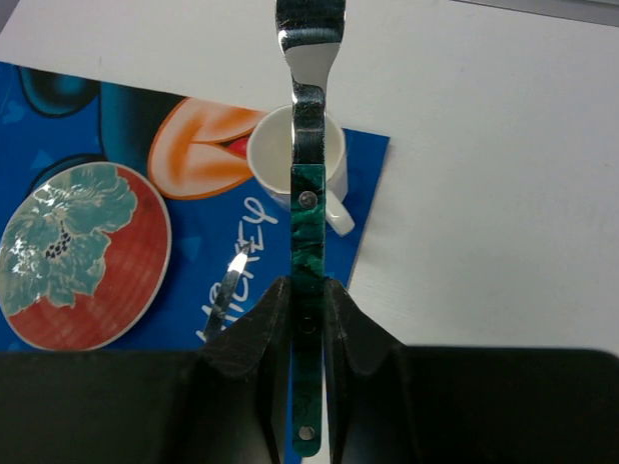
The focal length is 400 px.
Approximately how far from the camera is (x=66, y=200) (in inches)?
18.44

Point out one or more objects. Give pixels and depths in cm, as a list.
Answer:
- fork (308, 192): 13.8 cm

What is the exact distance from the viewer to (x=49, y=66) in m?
0.547

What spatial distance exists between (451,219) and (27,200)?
485 mm

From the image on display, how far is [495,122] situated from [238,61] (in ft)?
1.032

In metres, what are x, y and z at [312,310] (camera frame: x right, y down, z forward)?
(0.001, 0.027, 0.138)

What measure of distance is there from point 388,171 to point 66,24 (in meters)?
0.517

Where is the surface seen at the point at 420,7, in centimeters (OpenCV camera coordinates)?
(13.5, -27.4, 47.6)

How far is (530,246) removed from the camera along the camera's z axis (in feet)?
1.259

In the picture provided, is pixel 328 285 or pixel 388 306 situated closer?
pixel 328 285

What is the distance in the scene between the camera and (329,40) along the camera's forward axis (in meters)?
0.135

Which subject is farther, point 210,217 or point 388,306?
point 210,217

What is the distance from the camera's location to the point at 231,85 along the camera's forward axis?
0.489 metres

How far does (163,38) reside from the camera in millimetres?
527

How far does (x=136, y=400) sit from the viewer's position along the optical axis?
1.23 inches

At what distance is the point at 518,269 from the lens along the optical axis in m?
0.380

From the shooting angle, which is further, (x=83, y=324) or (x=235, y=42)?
(x=235, y=42)

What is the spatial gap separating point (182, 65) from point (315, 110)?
1.457 ft
